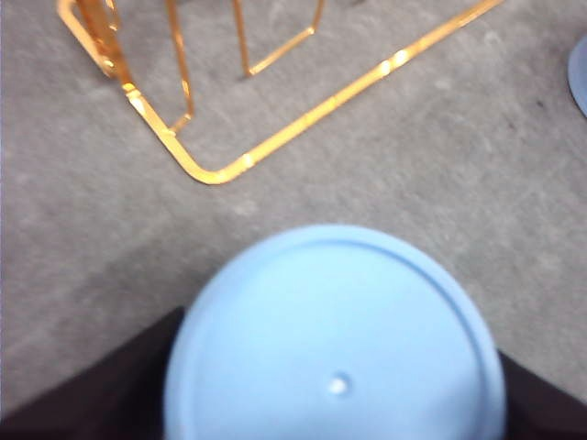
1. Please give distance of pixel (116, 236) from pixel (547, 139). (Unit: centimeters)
Looks like 21.8 cm.
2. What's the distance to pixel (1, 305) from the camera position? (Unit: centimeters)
16.7 cm, roughly.
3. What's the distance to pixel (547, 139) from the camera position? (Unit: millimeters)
Maybe 221 mm.
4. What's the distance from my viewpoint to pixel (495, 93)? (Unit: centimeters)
22.7 cm or so.
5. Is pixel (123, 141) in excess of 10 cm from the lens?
yes
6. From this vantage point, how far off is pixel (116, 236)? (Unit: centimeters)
Roughly 18.1 cm from the viewpoint.
